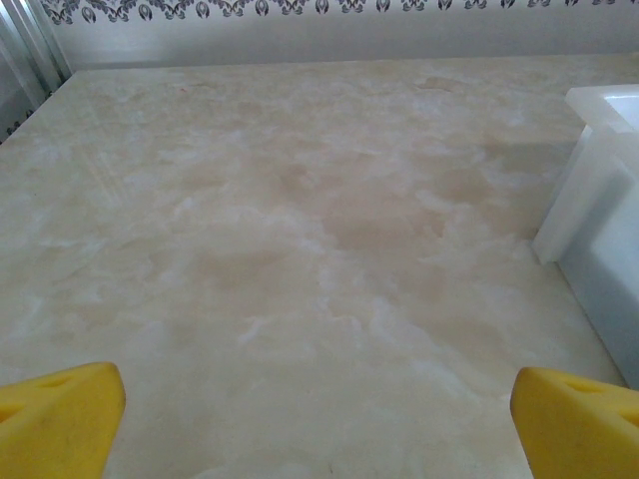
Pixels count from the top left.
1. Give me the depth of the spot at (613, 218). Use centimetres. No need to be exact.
16 cm
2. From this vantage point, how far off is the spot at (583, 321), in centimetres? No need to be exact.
18 cm
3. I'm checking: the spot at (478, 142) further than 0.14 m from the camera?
yes
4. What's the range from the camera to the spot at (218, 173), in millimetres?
273 mm
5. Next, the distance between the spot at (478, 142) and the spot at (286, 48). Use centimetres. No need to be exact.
24 cm
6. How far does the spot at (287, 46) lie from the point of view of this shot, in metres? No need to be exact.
0.41 m
